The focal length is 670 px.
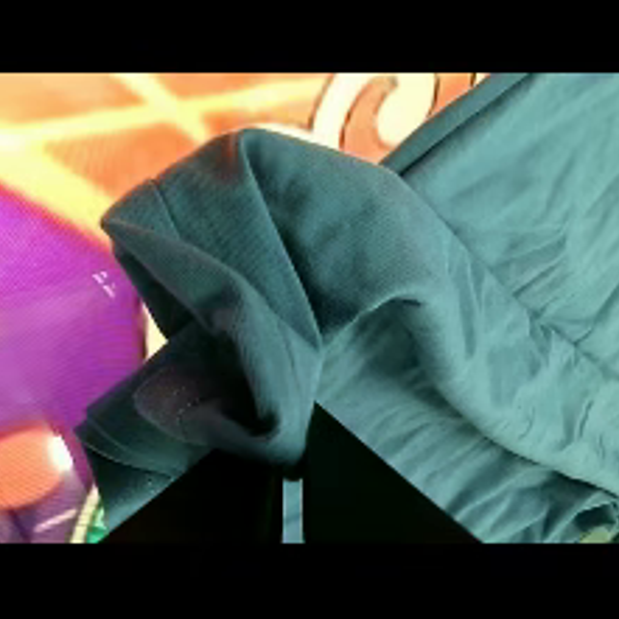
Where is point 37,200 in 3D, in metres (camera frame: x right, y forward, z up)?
(-0.075, 0.183, 0.030)

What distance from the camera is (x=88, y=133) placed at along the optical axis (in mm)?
179

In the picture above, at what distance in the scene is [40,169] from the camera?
0.584 feet

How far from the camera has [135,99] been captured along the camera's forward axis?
0.593 ft

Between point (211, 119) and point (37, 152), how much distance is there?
0.049 metres

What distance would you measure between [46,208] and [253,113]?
66 mm

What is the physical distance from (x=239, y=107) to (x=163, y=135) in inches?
0.96

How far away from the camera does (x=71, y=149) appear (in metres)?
0.179

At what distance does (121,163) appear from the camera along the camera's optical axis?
0.619ft

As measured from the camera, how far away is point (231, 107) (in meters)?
0.197

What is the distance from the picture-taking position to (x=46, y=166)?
178mm

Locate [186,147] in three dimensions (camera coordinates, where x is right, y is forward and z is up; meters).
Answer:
(-0.036, 0.195, 0.047)

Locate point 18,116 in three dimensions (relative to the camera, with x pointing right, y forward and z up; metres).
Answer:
(-0.073, 0.168, 0.049)

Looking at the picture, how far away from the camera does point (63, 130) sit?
175 millimetres

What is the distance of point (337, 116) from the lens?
0.218 metres
